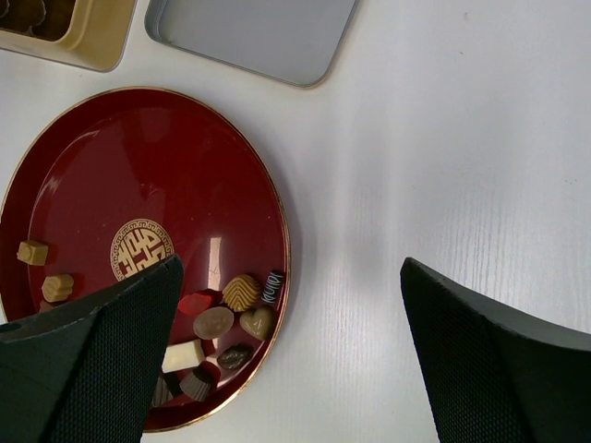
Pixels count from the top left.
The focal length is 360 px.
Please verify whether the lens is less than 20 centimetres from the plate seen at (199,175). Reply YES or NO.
NO

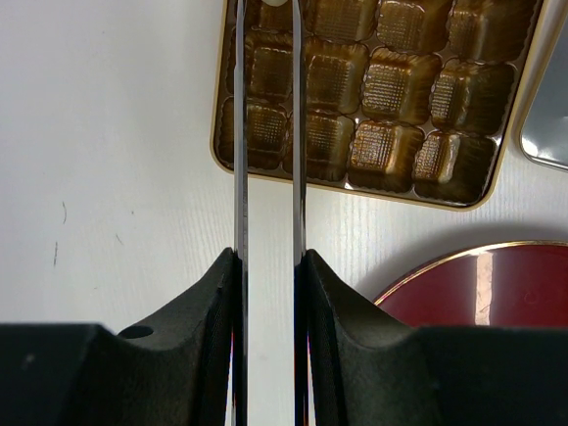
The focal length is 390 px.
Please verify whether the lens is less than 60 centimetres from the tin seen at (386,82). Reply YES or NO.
YES

